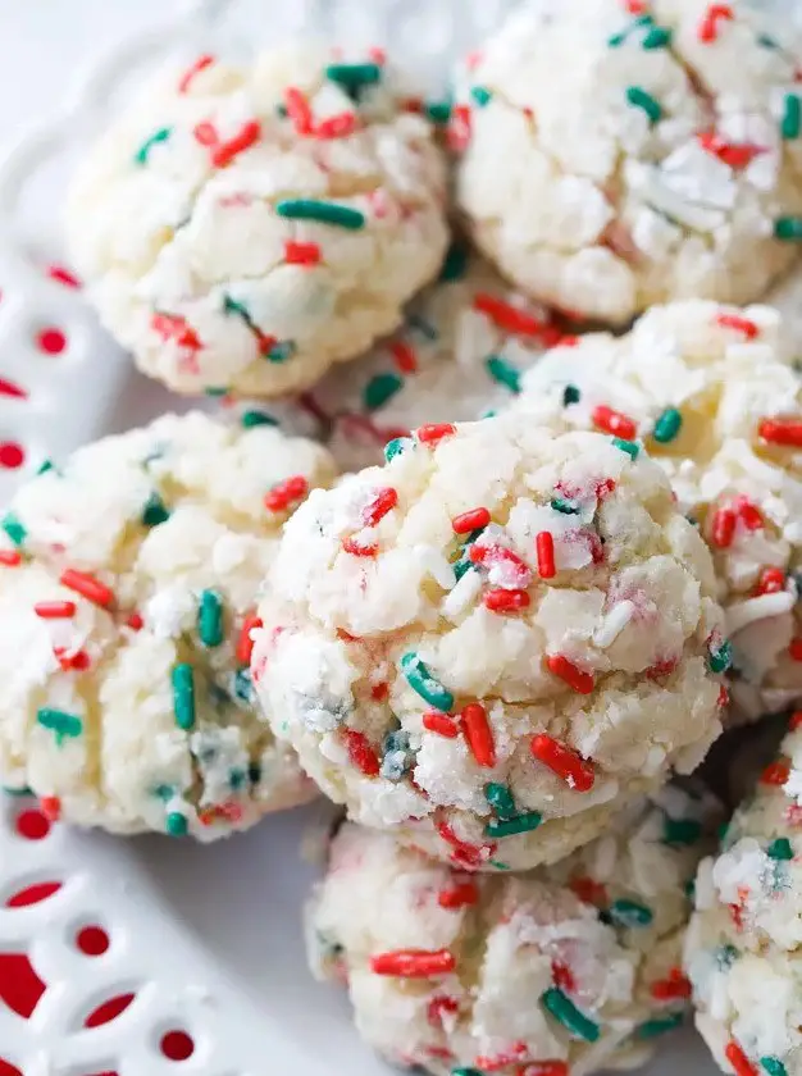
Based on this photo, what's the distance between the red jimmie sprinkle near (414, 963) and the cookie dough ball near (493, 638)?
Answer: 4.0 cm
Based on this photo, what's the distance between the green sprinkle near (320, 213) and the point at (313, 401)?
Answer: 2.8 cm
Based on this photo, what's the distance between the point at (91, 190) and the point at (301, 338)?
Answer: 3.1 cm
